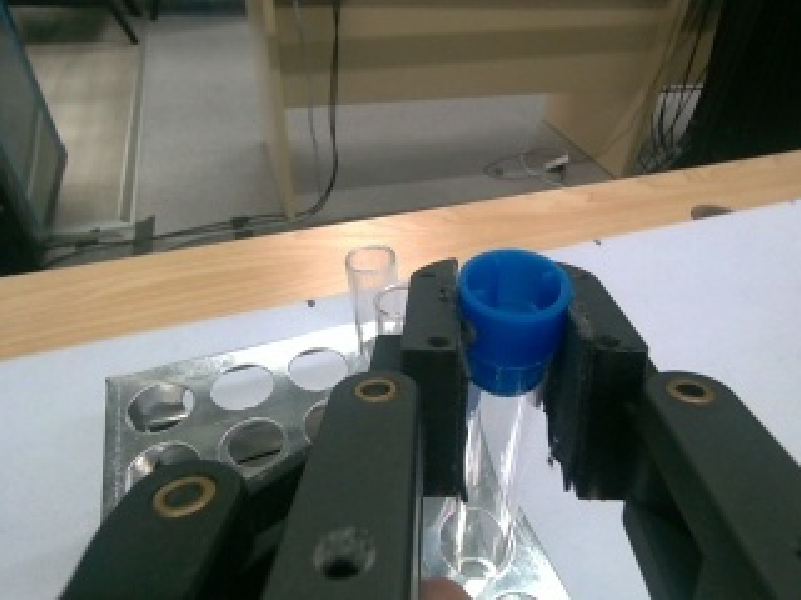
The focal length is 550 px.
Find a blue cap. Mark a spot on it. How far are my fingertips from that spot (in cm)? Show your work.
Where the fingertips would meet: at (491, 309), depth ~ 11.2 cm
Blue cap: at (514, 286), depth ~ 11.0 cm
Ahead = object depth - fingertip depth = 11.0 - 11.2 = -0.2 cm
Right of the fingertips ~ 0.5 cm
Down from the fingertips ~ -0.5 cm
Straight-line distance = sqrt(ahead**2 + right**2 + down**2) = sqrt((-0.2)**2 + 0.5**2 + (-0.5)**2) = 0.7 cm
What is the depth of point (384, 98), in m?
1.477
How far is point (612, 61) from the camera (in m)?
1.642
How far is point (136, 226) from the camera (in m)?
1.526
